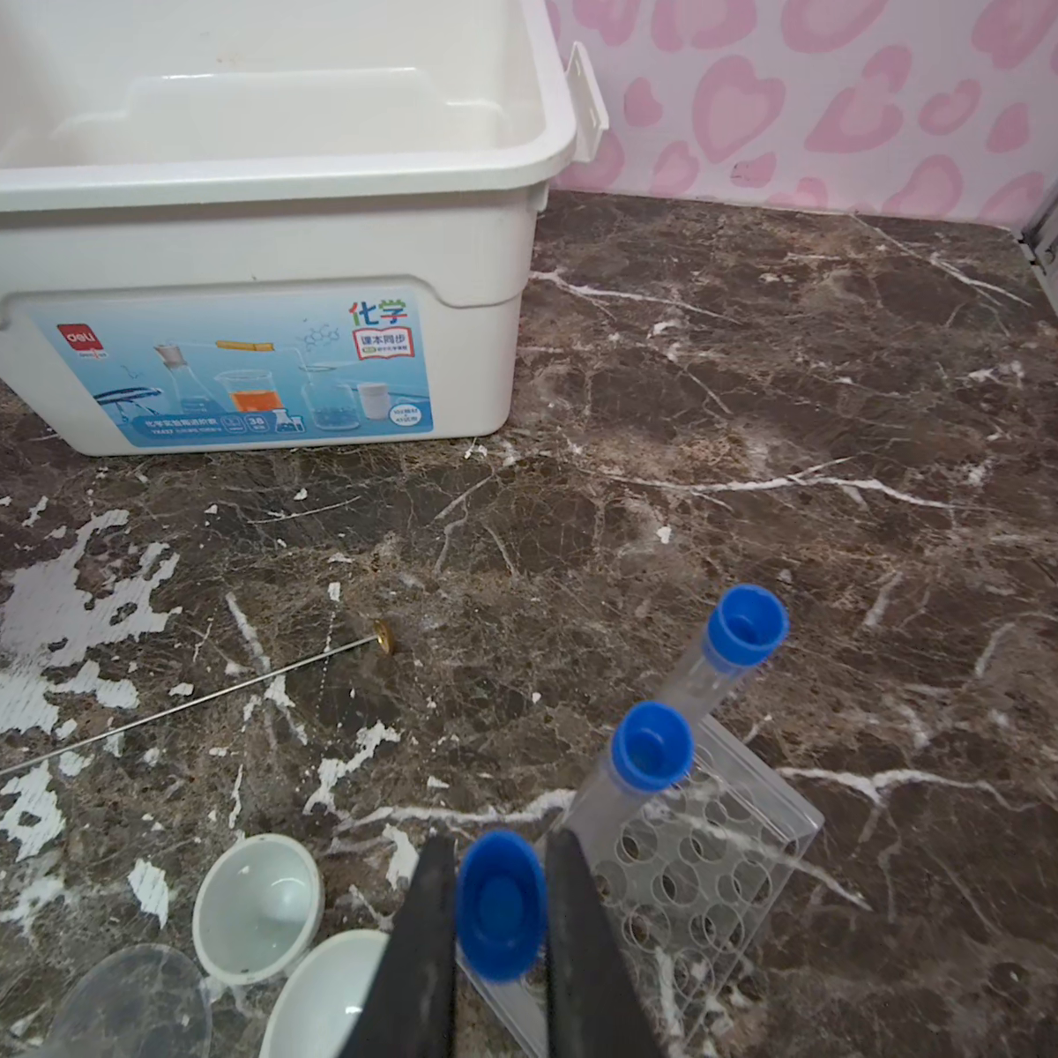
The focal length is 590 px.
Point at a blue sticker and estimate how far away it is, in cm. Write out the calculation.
Position in the image: (232, 368)
Edges: (75, 376), (424, 362)
Size in pixels = √((424 − 75)² + (376 − 362)²) = 349 px
Actual size ≈ 18.1 cm
Distance = focal length × actual size ÷ size in pixels = 590 × 18.1 ÷ 349 = 30.6 cm
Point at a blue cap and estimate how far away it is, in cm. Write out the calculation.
Position in the image: (655, 736)
Edges: (633, 787), (673, 708)
Size in pixels = √((673 − 633)² + (787 − 708)²) = 89 px
Actual size ≈ 1.7 cm
Distance = focal length × actual size ÷ size in pixels = 590 × 1.7 ÷ 89 = 11.3 cm
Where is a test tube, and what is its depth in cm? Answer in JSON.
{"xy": [743, 629], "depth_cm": 13.8}
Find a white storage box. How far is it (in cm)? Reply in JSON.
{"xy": [209, 207], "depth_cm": 23.4}
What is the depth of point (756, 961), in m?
0.24
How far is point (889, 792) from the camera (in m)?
0.27
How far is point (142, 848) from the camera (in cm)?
25.8
